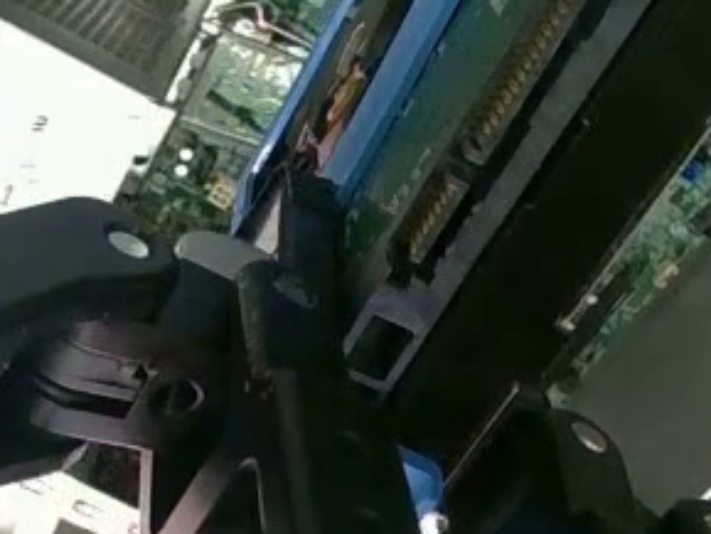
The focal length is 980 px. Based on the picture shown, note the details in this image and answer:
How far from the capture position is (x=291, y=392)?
93mm

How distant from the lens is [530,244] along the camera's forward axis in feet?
0.373

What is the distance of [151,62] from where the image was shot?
0.312 meters

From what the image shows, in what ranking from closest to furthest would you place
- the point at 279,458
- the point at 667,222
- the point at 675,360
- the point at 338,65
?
the point at 279,458 → the point at 338,65 → the point at 675,360 → the point at 667,222

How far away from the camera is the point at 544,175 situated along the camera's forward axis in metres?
0.110

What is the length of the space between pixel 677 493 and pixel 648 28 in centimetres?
30.2

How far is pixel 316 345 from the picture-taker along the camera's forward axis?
105mm

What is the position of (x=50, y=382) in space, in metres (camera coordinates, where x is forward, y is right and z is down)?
(0.103, -0.033, 0.012)

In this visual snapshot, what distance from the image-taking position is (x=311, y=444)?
86 millimetres

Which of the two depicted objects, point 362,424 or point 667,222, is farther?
point 667,222

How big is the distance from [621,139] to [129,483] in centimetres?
28.6

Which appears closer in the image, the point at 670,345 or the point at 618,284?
the point at 670,345

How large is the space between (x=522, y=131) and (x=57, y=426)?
6.0 cm

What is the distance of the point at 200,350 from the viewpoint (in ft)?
0.366

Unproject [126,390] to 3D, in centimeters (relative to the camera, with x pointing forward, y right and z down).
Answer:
(10.6, -2.5, 1.4)

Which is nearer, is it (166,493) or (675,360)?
(166,493)

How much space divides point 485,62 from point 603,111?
0.018m

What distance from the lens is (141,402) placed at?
0.107 m

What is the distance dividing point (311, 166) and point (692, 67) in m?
0.078

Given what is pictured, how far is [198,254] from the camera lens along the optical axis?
0.121 meters

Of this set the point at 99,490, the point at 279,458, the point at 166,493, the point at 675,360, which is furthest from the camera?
the point at 675,360

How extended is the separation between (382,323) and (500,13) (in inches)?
1.58

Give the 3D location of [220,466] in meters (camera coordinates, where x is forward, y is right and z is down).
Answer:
(0.097, -0.014, 0.020)
